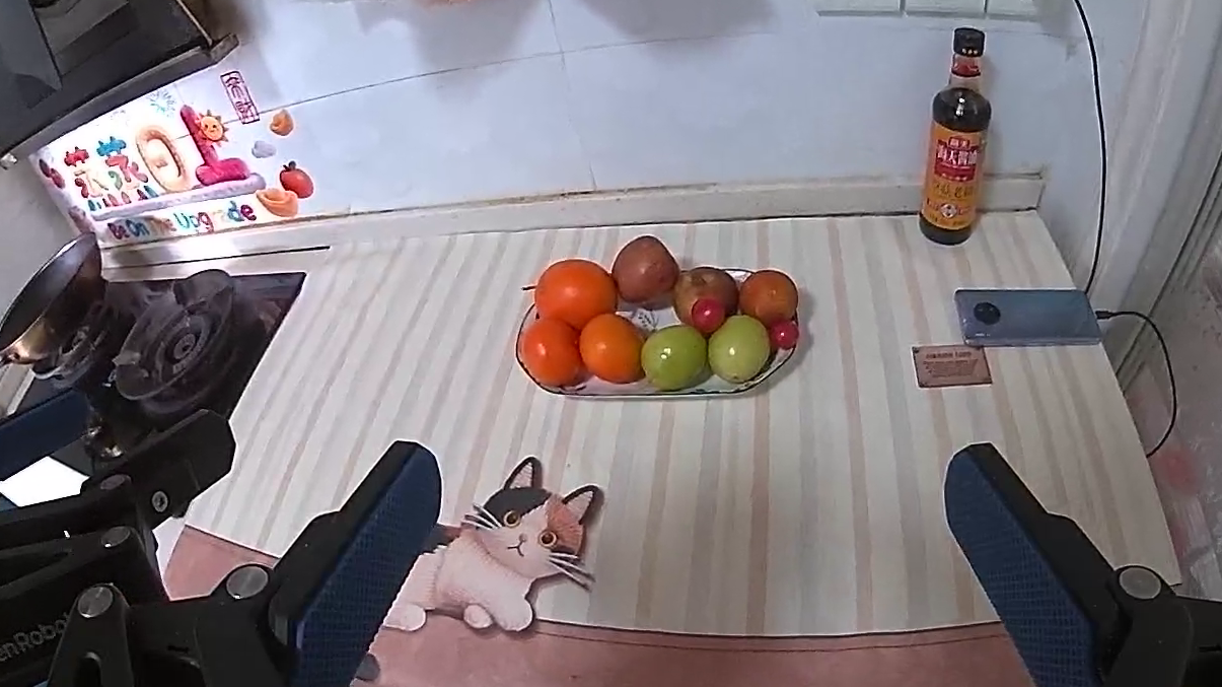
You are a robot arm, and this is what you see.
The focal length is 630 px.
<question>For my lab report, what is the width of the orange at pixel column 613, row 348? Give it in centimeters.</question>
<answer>about 5.6 centimeters</answer>
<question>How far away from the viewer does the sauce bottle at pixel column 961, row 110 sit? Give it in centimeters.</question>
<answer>about 57.2 centimeters</answer>
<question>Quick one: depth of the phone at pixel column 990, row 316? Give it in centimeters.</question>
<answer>about 58.5 centimeters</answer>
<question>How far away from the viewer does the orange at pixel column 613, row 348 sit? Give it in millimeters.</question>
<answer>about 554 millimeters</answer>
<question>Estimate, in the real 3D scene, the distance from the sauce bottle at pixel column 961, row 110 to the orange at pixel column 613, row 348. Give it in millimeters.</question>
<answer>about 411 millimeters</answer>
